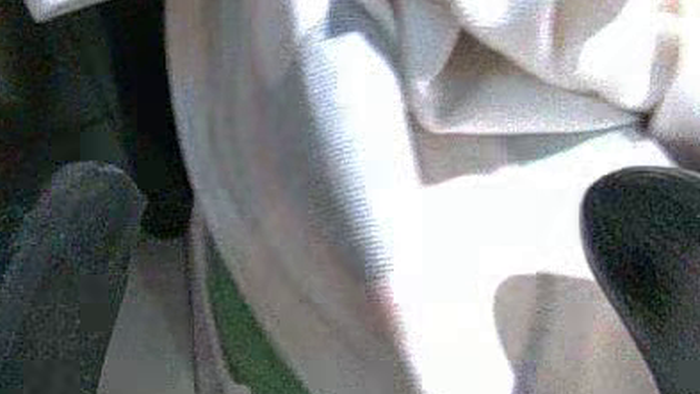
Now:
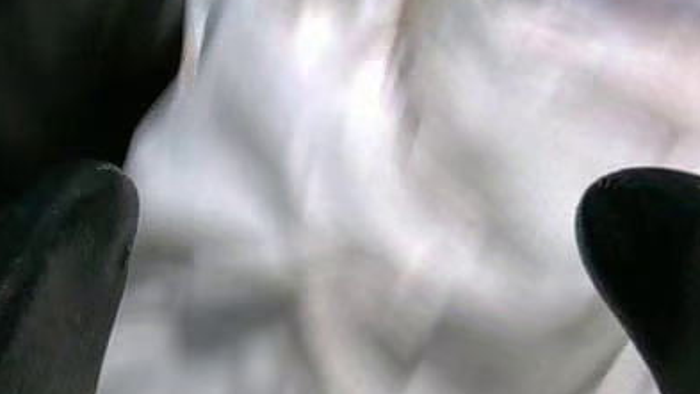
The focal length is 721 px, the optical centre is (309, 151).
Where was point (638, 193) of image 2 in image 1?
on the gripper
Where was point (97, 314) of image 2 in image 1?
on the gripper
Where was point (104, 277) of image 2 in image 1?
on the gripper
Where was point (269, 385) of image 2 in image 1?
out of view
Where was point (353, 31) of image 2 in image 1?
out of view
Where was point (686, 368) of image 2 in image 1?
on the gripper
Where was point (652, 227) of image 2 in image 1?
on the gripper
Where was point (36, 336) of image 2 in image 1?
on the gripper
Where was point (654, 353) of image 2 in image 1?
on the gripper
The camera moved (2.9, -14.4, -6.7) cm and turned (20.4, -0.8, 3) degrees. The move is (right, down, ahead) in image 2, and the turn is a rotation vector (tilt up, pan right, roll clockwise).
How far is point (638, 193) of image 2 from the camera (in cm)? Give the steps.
Same point in image 1: it moves with the camera, so can't triangulate
Depth ≈ 9.2 cm
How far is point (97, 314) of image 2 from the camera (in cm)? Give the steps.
Same point in image 1: it moves with the camera, so can't triangulate
Depth ≈ 8.8 cm
